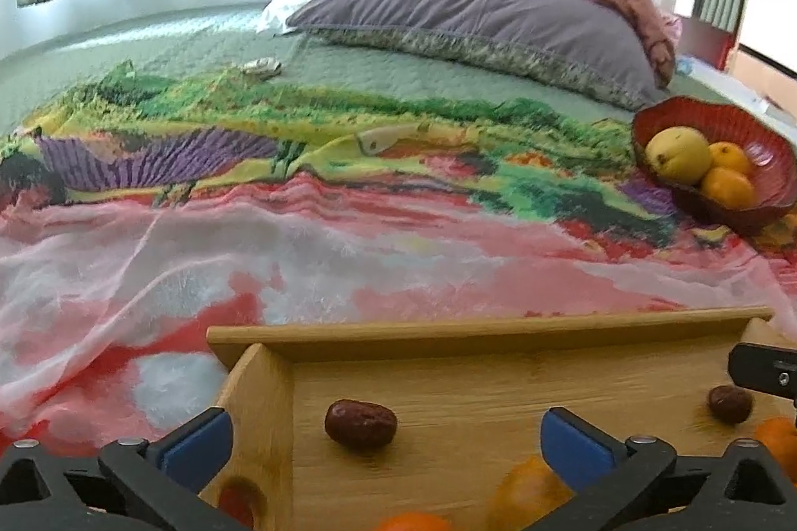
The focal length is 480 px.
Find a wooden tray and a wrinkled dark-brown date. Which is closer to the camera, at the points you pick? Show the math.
Wooden tray: at (469, 389), depth ≈ 23.3 cm
Wrinkled dark-brown date: at (365, 427), depth ≈ 19.7 cm
Compare the depths: 19.7 < 23.3
Closer: wrinkled dark-brown date
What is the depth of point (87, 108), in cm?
52.3
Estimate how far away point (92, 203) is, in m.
0.336
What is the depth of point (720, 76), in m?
1.129
